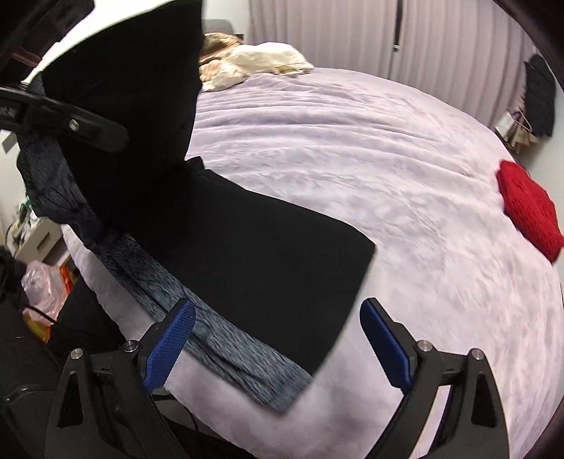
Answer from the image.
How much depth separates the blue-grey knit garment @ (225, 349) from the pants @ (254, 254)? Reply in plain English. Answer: From the viewpoint, the pants @ (254, 254) is farther than the blue-grey knit garment @ (225, 349) by approximately 56 mm.
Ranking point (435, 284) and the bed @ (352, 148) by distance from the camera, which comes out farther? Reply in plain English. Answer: As for point (435, 284) and the bed @ (352, 148), the farther away is the bed @ (352, 148).
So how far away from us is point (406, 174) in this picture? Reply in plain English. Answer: Measured from the camera, point (406, 174) is 326 mm away.
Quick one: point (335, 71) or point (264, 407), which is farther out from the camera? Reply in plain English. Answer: For point (264, 407) versus point (335, 71), the deeper object is point (335, 71).
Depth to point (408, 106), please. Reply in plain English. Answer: From where the picture was taken, point (408, 106) is about 635 mm away.
